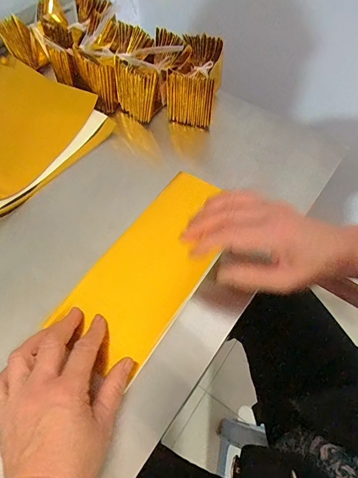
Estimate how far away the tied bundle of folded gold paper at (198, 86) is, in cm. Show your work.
Edge pixels: (204, 33), (182, 124)
Actual size ≈ 13.4 cm
Apparent size = √((204 − 182)² + (124 − 33)²) = 94 px
Focal length ≈ 330 px
Depth = focal length × actual size / apparent size = 330 × 13.4 / 94 = 47.0 cm
